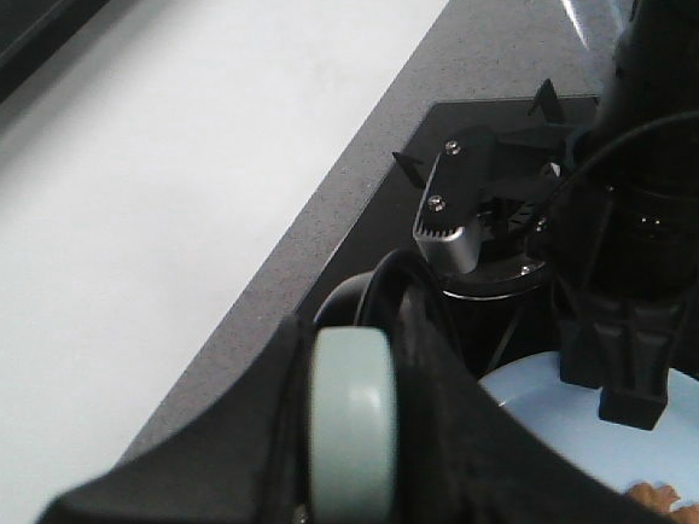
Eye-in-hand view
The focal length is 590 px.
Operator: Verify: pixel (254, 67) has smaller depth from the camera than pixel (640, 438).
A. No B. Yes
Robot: A.
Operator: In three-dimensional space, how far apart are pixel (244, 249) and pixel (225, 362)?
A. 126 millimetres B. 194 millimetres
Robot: A.
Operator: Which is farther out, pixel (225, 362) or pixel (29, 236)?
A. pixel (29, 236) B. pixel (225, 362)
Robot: B.
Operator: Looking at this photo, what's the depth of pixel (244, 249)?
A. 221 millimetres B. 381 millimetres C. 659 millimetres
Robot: C.
